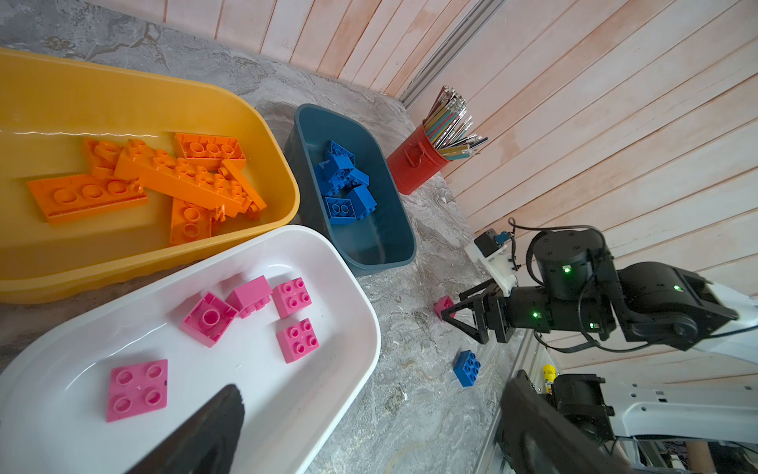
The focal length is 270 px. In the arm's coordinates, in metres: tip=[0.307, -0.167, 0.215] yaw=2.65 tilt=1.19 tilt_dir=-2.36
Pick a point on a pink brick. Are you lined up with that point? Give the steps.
Pink brick: pixel (206, 323)
Going straight down, the gripper lands at: (225, 429)
Error right in the image ≈ -0.041 m
Error up in the image ≈ 0.069 m
Image right, in the arm's axes = (cos(yaw), sin(yaw)) = (cos(2.65), sin(2.65)) = (-0.882, 0.472)
Image up, in the arm's axes = (-sin(yaw), cos(yaw)) = (-0.472, -0.882)
Move = error right × image right + error up × image up = -0.041 × (-0.882, 0.472) + 0.069 × (-0.472, -0.882) = (0.004, -0.080) m
Goal = tip + move = (0.307, -0.167) + (0.004, -0.080) = (0.311, -0.247) m
Length of the move = √(0.004² + (-0.080)²) = 0.080 m
Lined up (within 0.02 m)? 0.080 ≥ 0.02, so no
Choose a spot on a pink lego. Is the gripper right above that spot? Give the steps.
Pink lego: pixel (138, 390)
Going straight down, the gripper lands at: (225, 429)
Error right in the image ≈ -0.068 m
Error up in the image ≈ 0.018 m
Image right, in the arm's axes = (cos(yaw), sin(yaw)) = (cos(2.65), sin(2.65)) = (-0.882, 0.472)
Image up, in the arm's axes = (-sin(yaw), cos(yaw)) = (-0.472, -0.882)
Move = error right × image right + error up × image up = -0.068 × (-0.882, 0.472) + 0.018 × (-0.472, -0.882) = (0.051, -0.048) m
Goal = tip + move = (0.307, -0.167) + (0.051, -0.048) = (0.358, -0.215) m
Length of the move = √(0.051² + (-0.048)²) = 0.070 m
Lined up (within 0.02 m)? 0.070 ≥ 0.02, so no
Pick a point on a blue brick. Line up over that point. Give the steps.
Blue brick: pixel (467, 367)
Going straight down, the gripper lands at: (225, 429)
Error right in the image ≈ 0.344 m
Error up in the image ≈ 0.086 m
Image right, in the arm's axes = (cos(yaw), sin(yaw)) = (cos(2.65), sin(2.65)) = (-0.882, 0.472)
Image up, in the arm's axes = (-sin(yaw), cos(yaw)) = (-0.472, -0.882)
Move = error right × image right + error up × image up = 0.344 × (-0.882, 0.472) + 0.086 × (-0.472, -0.882) = (-0.344, 0.087) m
Goal = tip + move = (0.307, -0.167) + (-0.344, 0.087) = (-0.037, -0.080) m
Length of the move = √((-0.344)² + 0.087²) = 0.355 m
Lined up to begin with (within 0.02 m)? 0.355 ≥ 0.02, so no
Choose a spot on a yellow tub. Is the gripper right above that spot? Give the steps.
Yellow tub: pixel (67, 101)
Going straight down, the gripper lands at: (225, 429)
Error right in the image ≈ -0.194 m
Error up in the image ≈ 0.206 m
Image right, in the arm's axes = (cos(yaw), sin(yaw)) = (cos(2.65), sin(2.65)) = (-0.882, 0.472)
Image up, in the arm's axes = (-sin(yaw), cos(yaw)) = (-0.472, -0.882)
Move = error right × image right + error up × image up = -0.194 × (-0.882, 0.472) + 0.206 × (-0.472, -0.882) = (0.074, -0.273) m
Goal = tip + move = (0.307, -0.167) + (0.074, -0.273) = (0.381, -0.440) m
Length of the move = √(0.074² + (-0.273)²) = 0.283 m
Lined up (within 0.02 m)? 0.283 ≥ 0.02, so no
